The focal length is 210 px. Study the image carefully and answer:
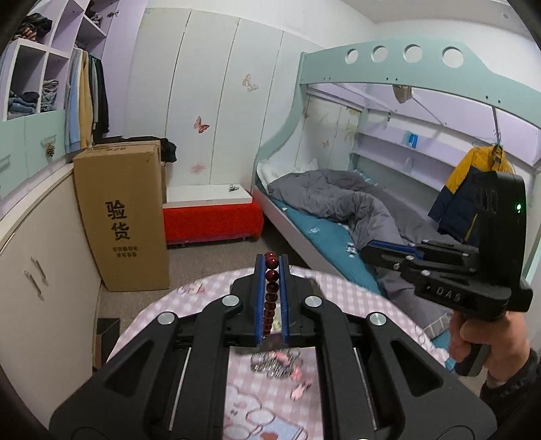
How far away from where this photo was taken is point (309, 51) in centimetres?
149.4

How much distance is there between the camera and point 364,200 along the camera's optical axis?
3.824 feet

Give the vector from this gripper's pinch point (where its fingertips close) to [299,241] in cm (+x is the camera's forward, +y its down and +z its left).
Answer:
(111.6, 15.8, -16.1)

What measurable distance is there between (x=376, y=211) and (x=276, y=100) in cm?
122.1

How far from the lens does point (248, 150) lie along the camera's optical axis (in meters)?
1.730

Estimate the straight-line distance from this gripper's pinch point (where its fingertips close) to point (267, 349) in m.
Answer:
0.214

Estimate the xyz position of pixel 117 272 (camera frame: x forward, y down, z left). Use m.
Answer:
(0.918, 0.365, 0.888)

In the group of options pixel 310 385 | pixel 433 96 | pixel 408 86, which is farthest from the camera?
pixel 433 96

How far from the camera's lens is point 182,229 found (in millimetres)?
1382

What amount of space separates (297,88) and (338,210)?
1.123 m

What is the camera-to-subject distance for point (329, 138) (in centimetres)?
201.5

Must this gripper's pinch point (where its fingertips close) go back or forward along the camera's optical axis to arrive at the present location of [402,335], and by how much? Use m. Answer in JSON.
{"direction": "back", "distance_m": 0.080}

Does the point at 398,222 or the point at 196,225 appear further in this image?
the point at 196,225

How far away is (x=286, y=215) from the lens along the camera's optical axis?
1.383 m

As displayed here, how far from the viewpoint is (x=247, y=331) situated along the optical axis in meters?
0.063

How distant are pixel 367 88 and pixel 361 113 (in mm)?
333

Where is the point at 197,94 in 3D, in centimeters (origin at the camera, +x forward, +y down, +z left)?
(133.7, -85.9, 56.0)

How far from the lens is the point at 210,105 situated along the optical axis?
1.421 metres

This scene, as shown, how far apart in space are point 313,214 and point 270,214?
1.201 feet

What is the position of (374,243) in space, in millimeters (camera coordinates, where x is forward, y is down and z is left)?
(185, 34, -99)

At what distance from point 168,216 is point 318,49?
1.930 meters

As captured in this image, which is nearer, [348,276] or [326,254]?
[348,276]

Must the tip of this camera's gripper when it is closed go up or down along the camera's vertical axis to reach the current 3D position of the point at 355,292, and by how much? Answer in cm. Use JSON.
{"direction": "down", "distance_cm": 14.8}

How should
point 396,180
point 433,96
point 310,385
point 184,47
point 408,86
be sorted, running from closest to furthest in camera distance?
point 310,385 → point 408,86 → point 184,47 → point 433,96 → point 396,180

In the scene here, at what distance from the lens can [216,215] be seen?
4.788ft

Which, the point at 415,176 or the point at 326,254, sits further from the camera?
the point at 415,176

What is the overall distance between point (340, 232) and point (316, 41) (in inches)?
68.86
